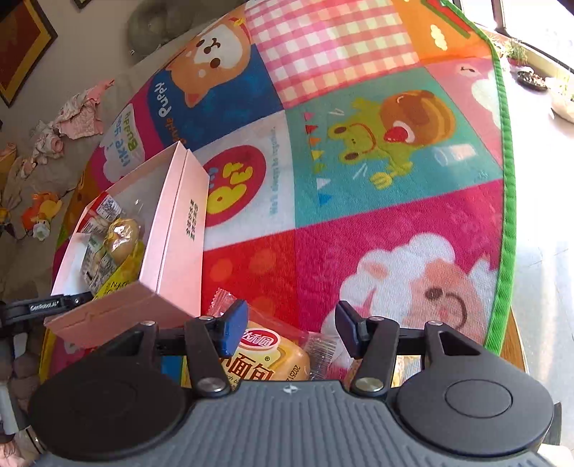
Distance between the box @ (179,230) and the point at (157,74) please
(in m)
Best guess: 0.329 m.
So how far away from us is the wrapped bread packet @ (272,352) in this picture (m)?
0.125 m.
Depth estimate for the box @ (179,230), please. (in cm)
It's 22.2 cm away.
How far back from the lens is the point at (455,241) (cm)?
Around 16.5 cm.
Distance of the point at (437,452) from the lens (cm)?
I'd say 3.3 cm.
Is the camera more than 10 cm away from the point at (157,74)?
yes
